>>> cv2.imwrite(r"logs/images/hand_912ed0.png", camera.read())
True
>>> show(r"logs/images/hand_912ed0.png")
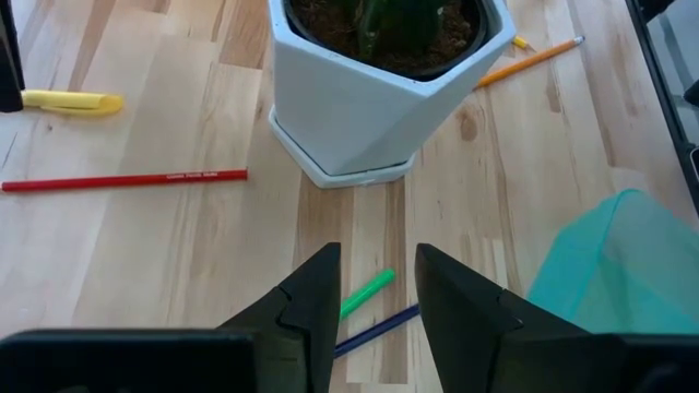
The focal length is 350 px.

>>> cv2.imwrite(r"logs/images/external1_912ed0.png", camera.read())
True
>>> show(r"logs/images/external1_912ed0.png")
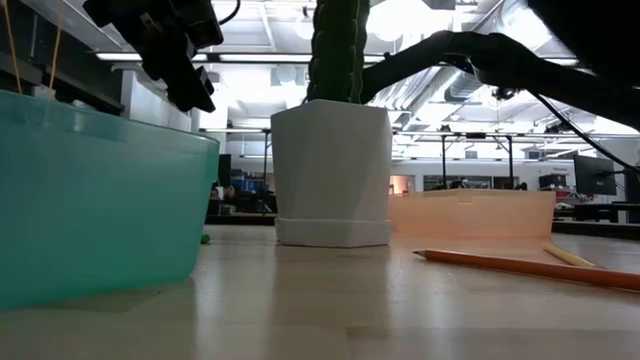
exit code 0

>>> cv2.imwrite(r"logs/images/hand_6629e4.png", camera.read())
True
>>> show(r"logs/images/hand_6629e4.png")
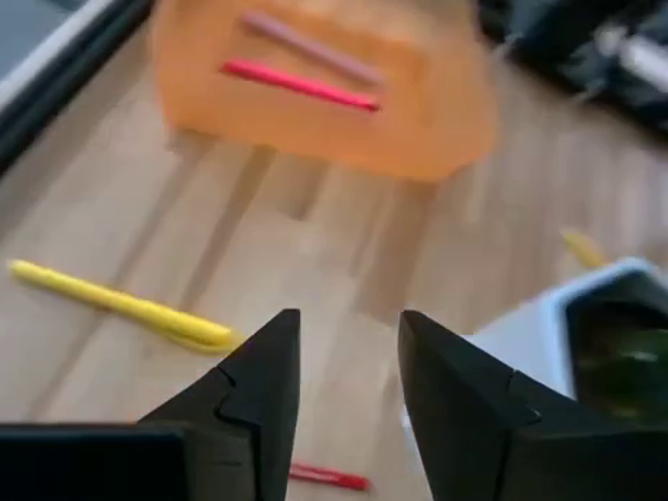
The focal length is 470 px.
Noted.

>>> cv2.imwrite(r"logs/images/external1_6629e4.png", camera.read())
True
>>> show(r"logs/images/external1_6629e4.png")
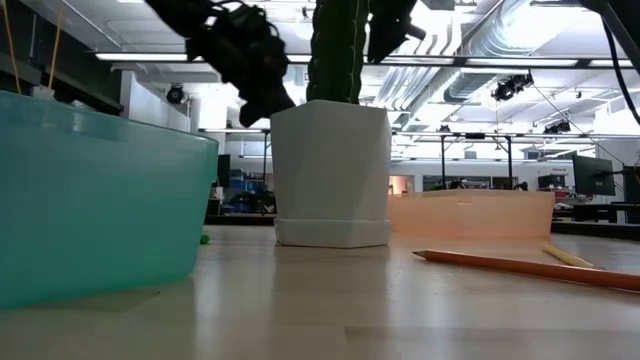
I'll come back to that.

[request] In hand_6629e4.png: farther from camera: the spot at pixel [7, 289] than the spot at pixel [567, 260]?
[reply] No
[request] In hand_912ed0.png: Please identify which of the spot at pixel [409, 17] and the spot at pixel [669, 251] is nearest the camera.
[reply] The spot at pixel [409, 17]
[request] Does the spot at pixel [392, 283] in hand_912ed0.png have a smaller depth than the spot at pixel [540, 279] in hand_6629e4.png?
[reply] Yes
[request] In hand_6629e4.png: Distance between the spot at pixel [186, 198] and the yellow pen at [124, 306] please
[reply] 8.6cm
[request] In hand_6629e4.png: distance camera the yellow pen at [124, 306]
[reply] 26.8cm
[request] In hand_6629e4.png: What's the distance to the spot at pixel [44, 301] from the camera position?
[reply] 25.6cm
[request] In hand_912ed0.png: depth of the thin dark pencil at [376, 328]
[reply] 25.4cm
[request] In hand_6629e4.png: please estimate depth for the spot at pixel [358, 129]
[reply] 34.4cm
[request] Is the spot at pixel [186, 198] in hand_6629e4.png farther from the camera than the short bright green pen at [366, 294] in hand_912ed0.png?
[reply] Yes
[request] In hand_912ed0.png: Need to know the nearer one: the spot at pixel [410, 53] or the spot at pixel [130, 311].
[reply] The spot at pixel [410, 53]
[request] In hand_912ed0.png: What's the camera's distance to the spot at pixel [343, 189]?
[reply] 29.0cm
